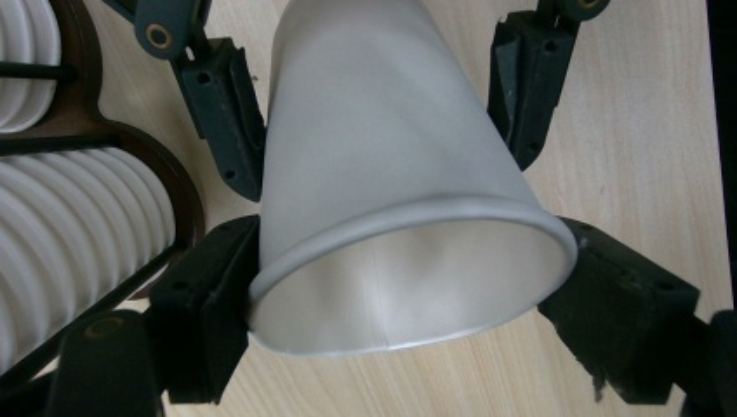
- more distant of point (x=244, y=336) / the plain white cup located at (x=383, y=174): Point (x=244, y=336).
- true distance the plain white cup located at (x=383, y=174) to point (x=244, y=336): 0.05 m.
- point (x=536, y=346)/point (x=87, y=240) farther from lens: Point (x=536, y=346).
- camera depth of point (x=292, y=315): 0.09 m.
